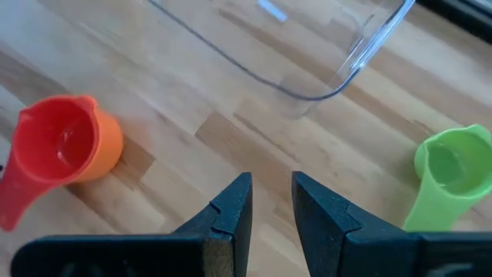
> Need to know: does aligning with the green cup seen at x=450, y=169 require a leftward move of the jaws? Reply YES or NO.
NO
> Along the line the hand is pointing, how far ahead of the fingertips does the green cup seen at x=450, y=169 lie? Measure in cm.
13.5cm
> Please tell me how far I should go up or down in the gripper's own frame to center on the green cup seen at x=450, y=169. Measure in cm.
down: 6.5cm
